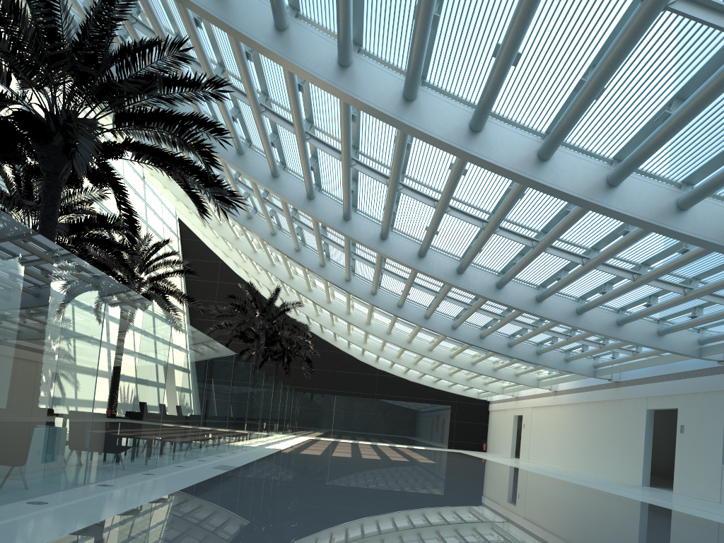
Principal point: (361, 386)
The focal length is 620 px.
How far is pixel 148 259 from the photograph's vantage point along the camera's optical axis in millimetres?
20202

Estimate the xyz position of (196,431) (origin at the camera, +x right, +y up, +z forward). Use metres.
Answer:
(-3.49, -0.96, 12.99)

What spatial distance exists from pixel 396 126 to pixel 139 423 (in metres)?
5.73

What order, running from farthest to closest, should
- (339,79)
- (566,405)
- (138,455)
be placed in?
(566,405) → (138,455) → (339,79)

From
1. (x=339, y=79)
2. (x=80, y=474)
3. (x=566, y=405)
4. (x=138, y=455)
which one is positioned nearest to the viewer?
(x=80, y=474)

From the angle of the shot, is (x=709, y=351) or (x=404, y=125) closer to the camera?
(x=404, y=125)

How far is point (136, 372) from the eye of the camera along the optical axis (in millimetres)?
9101

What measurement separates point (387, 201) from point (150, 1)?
506cm

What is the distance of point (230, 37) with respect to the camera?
900cm

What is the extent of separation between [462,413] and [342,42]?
3248 centimetres

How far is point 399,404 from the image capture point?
37413 mm

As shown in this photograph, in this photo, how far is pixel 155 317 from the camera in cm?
972

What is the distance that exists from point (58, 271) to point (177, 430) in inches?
216

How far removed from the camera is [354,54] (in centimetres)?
803

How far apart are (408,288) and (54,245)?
11.9m

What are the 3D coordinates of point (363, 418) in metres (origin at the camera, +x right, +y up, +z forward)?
(0.06, -1.98, 37.32)

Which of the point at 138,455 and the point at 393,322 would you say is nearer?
the point at 138,455

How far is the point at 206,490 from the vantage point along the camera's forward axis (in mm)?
8613

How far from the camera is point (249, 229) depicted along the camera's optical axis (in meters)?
20.2

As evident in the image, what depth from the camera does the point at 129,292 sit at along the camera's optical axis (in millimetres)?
8538

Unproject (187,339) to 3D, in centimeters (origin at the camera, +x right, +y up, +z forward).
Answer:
(-330, 89, 1164)

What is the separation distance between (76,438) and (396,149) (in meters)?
6.19

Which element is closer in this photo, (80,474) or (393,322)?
(80,474)
